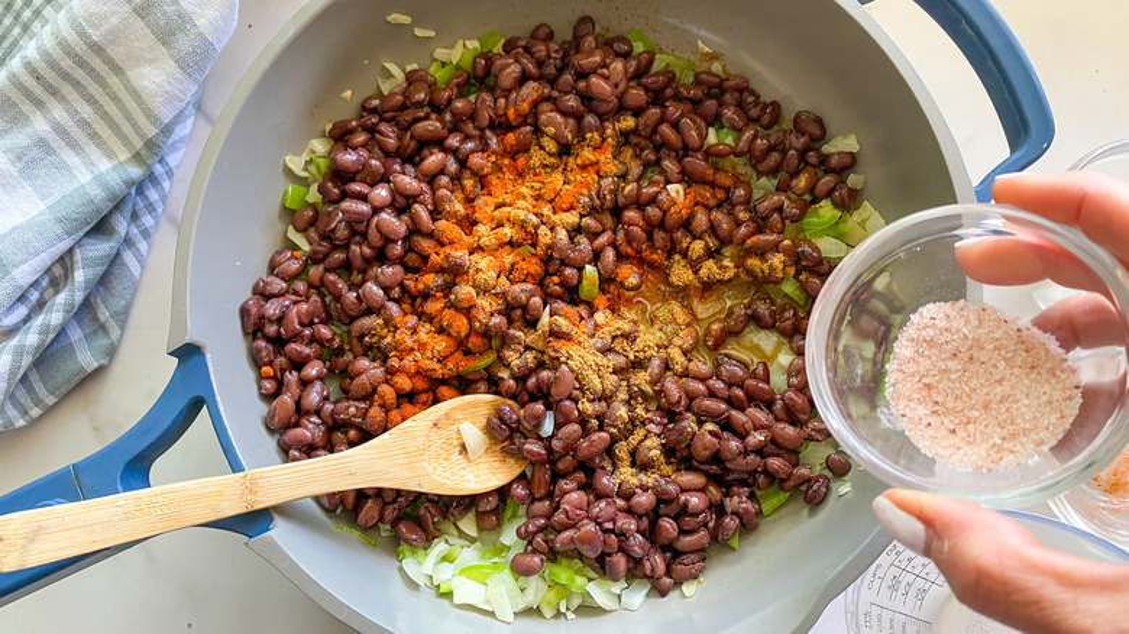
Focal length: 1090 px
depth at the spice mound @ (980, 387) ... 261 mm.
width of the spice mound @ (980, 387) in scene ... 46 mm.
